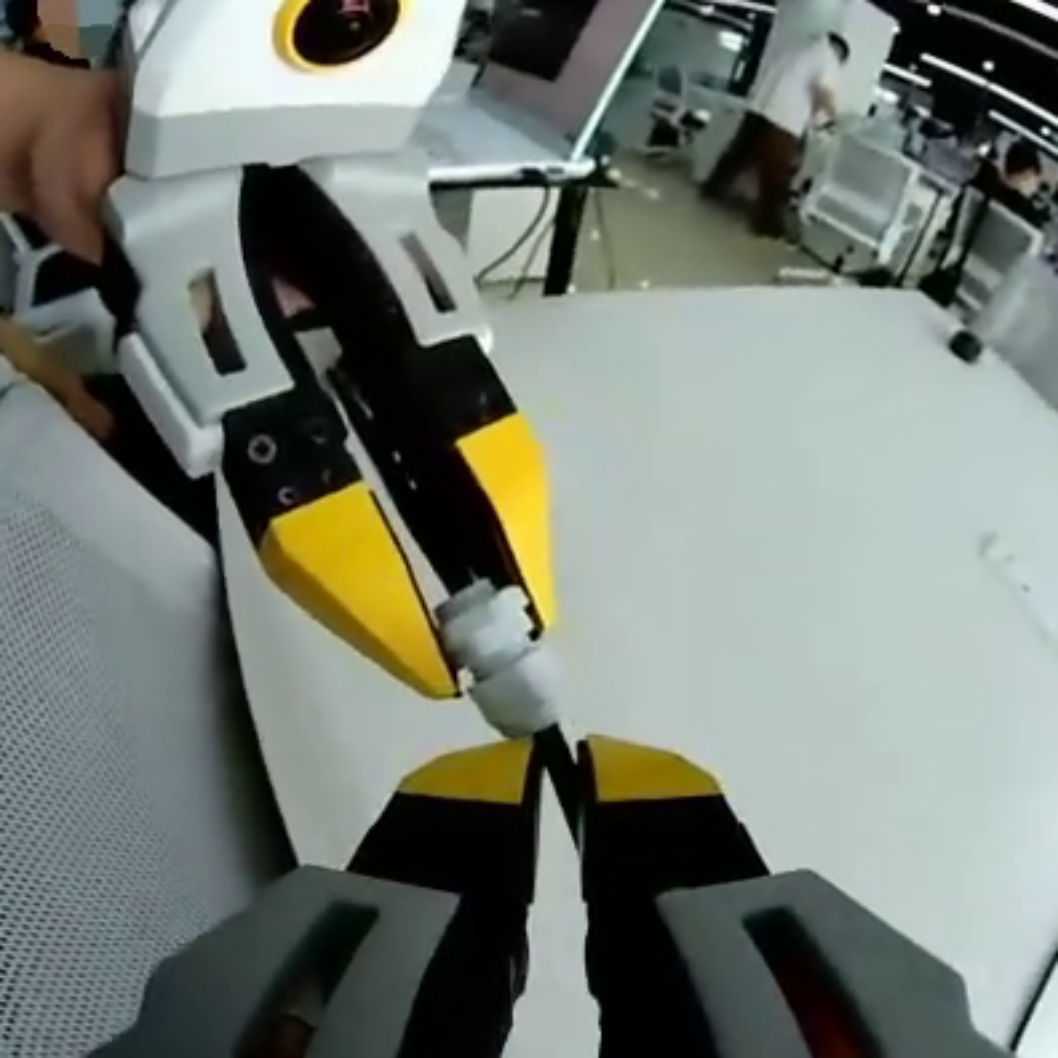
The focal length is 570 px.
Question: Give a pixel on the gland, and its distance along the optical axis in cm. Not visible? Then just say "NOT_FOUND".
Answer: (492,631), 11.0cm

